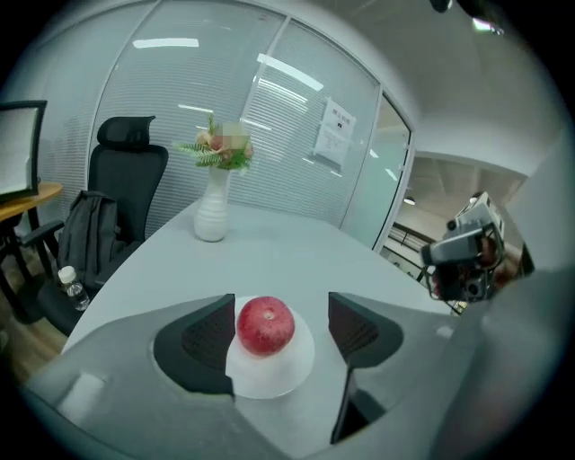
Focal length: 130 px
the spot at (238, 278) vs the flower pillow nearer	not visible
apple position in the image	(265, 326)
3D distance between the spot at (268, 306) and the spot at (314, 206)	107.1 cm
